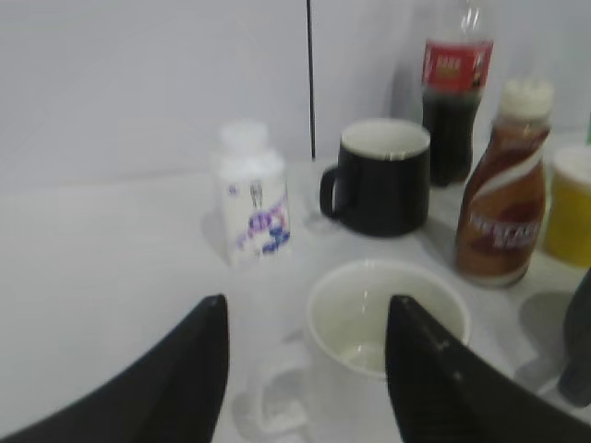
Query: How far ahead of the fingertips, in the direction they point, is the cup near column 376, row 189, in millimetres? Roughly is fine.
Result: 281 mm.
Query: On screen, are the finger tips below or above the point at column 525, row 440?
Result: Above.
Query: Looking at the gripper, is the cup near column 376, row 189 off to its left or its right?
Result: Right.
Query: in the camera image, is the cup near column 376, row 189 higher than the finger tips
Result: Yes.
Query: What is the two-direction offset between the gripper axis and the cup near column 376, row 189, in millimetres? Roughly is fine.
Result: 67 mm to the right, 55 mm down.
